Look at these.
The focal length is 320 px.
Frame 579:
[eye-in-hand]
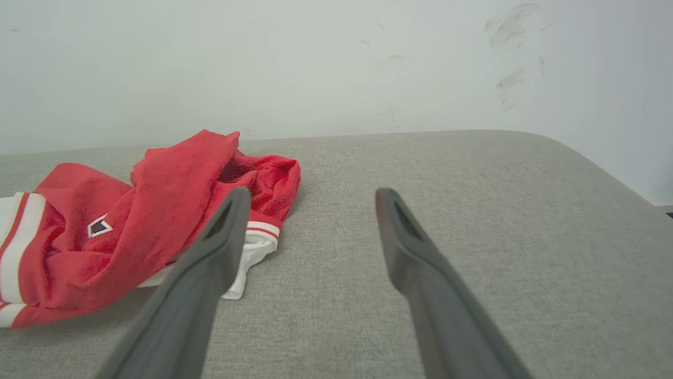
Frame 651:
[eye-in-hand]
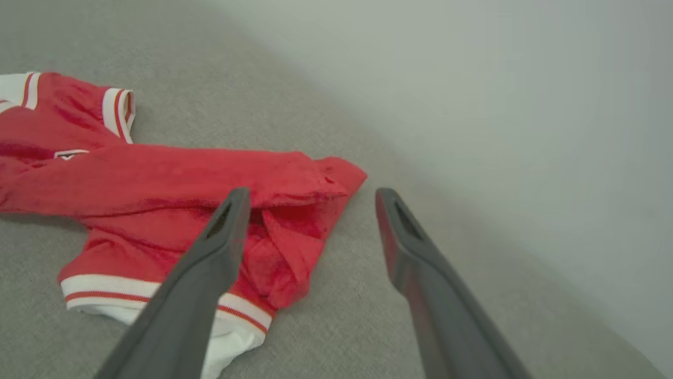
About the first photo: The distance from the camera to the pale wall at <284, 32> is 51 cm.
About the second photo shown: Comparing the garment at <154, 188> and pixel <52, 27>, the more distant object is pixel <52, 27>.
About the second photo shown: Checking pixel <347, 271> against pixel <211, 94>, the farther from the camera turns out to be pixel <211, 94>.
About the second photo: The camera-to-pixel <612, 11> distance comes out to 34 cm.
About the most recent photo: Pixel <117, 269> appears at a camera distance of 19 cm.
